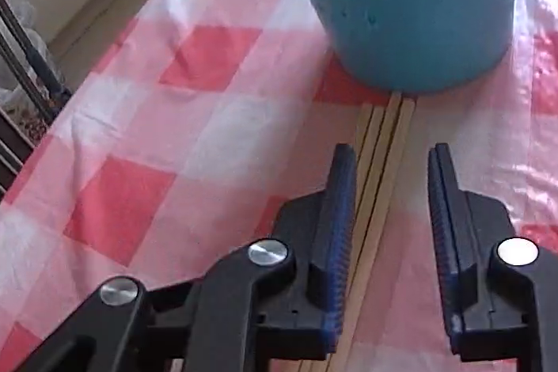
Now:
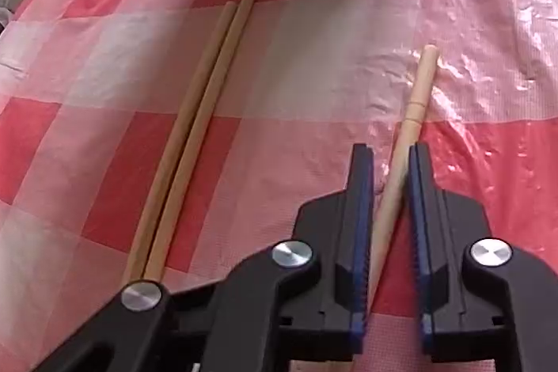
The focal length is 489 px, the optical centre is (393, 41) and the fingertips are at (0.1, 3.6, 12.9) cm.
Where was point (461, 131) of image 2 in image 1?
out of view
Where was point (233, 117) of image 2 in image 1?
[380, 213]
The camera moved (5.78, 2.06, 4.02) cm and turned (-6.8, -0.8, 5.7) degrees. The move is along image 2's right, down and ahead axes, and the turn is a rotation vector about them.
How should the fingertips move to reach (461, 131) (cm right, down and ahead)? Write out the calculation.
Same point in image 1: out of view, so can't triangulate
Depth ≈ 13.6 cm
Right of the camera = (x − centre x) × depth / focal length = (461 − 393) × 13.6 / 489 = 1.9 cm
Down from the camera = (y − centre y) × depth / focal length = (131 − 41) × 13.6 / 489 = 2.5 cm
Offset = (right, down, depth) − fingertips = (1.9, 2.5, 13.6) − (0.1, 3.6, 12.9) = (1.8, -1.1, 0.7) cm
Would closing now pinch that exact spot? maybe
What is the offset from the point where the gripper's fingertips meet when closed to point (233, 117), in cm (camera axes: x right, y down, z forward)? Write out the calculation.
Same point in image 1: (380, 213)
Lens distortion: small
With the camera's turn undone = (380, 213) rotated by (6.8, 0.8, -5.7) degrees = (401, 150)
Shift in x = 401 − 233 = 168 px
Pixels from centre = 401 − 393 = 8 px
Depth = (focal length × move right − pixels from centre × move ahead) / shift = (489 × 5.78 − 8 × 4.02) / 168 = (2826.42 − 32.16) / 168 = 2794.26 / 168 = 16.6 cm
Right of the camera ≈ -5.7 cm
Down from the camera ≈ 2.7 cm
Offset = (right, down, depth) − fingertips = (-5.7, 2.7, 16.6) − (0.1, 3.6, 12.9) = (-5.8, -0.9, 3.7) cm
Would closing now pinch that exact spot? no
